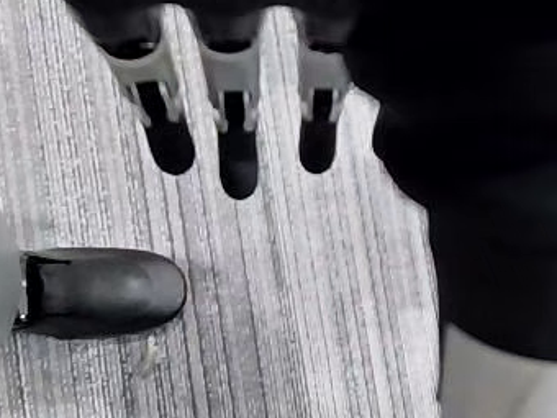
Input: in the picture how much farther away pixel (231, 284) is than pixel (254, 4)
Output: About 347 mm
Input: Tell me the distance from the viewpoint to pixel (543, 402).
Output: About 58 mm
Input: Estimate the real-world distance between pixel (364, 340) and pixel (543, 402).
Output: About 393 mm
Input: Is pixel (156, 48) or is pixel (308, 325) the farther one from the camera?
Output: Pixel (308, 325)
Input: Say the depth of pixel (364, 340).
Output: About 436 mm
Input: Pixel (254, 4) from pixel (308, 325), distance?
Output: About 380 mm
Input: So how far away from us is pixel (41, 276) in this picture?
Output: About 338 mm
